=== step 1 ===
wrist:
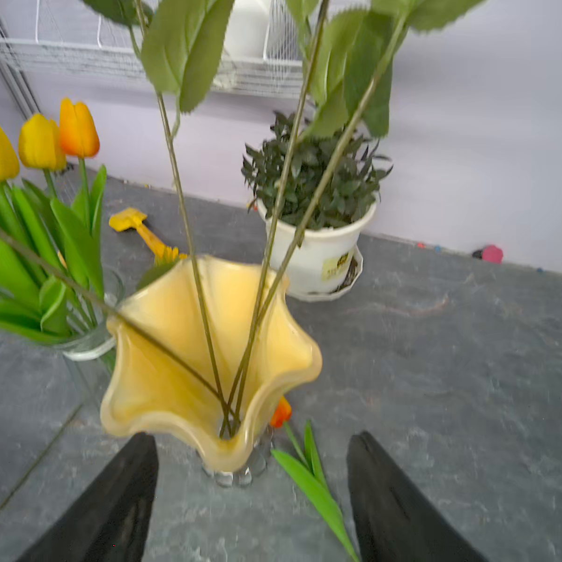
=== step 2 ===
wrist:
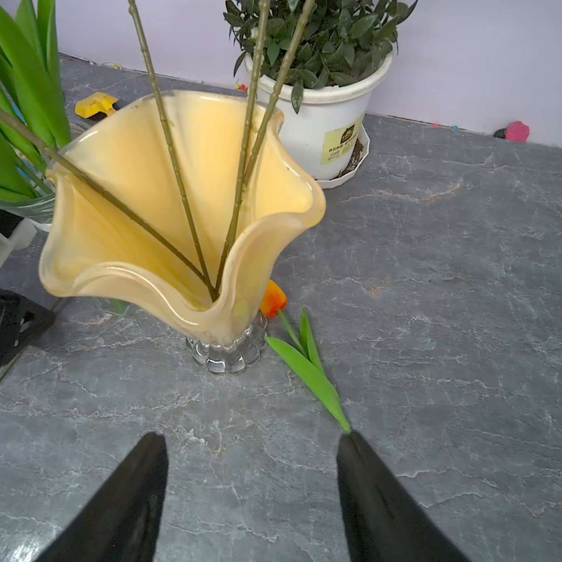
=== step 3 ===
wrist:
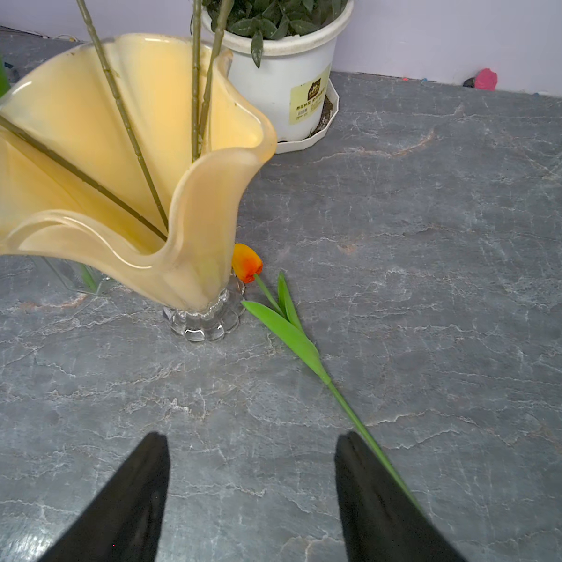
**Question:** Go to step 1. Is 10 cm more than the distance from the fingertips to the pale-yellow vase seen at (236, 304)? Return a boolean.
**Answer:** false

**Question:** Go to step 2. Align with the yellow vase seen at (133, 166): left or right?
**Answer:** left

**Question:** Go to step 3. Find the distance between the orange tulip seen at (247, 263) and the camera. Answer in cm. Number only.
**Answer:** 34.1

